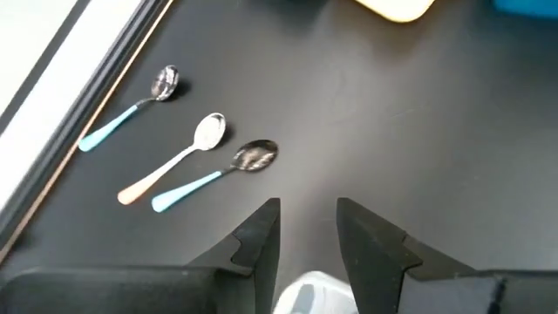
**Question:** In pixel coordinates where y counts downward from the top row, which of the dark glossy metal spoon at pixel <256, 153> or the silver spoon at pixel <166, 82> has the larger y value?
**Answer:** the dark glossy metal spoon

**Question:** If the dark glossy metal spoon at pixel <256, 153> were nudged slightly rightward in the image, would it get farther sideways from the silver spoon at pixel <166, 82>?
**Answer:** yes

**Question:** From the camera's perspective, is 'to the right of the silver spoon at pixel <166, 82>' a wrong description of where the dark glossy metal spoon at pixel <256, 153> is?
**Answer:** no

